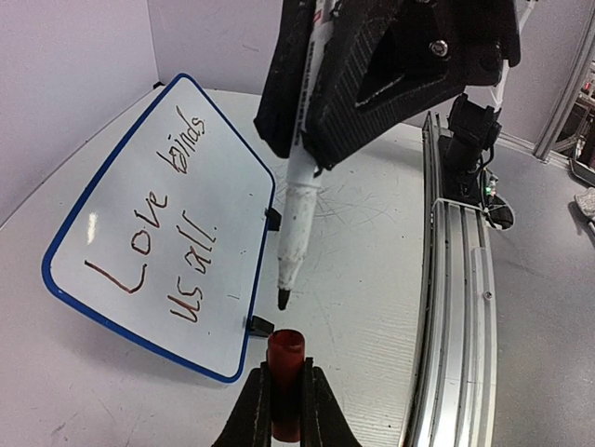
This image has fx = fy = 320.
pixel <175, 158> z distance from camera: 30 cm
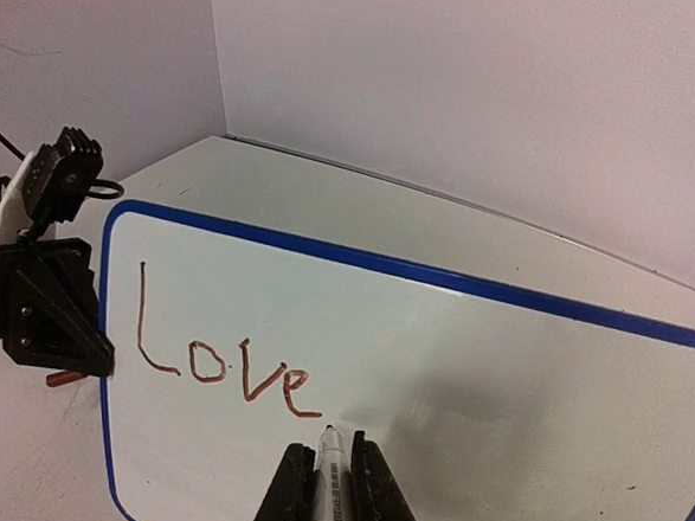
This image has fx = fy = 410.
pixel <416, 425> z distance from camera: 14 cm
